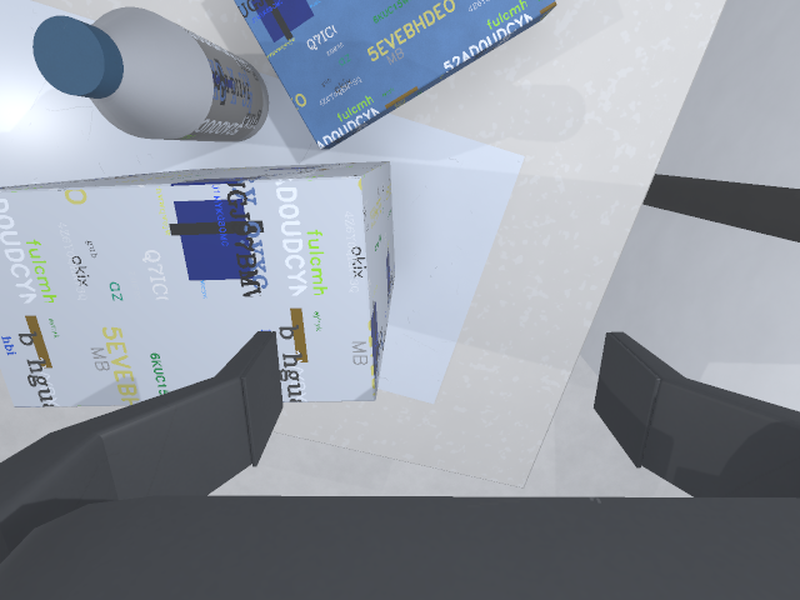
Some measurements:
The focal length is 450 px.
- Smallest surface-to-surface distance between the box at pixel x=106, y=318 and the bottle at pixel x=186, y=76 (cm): 2.0
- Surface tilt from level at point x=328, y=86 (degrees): 0
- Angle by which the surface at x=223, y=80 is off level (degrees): 90
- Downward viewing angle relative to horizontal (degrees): 71
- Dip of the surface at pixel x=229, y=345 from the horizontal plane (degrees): 0
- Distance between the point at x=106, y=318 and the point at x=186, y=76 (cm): 13.1
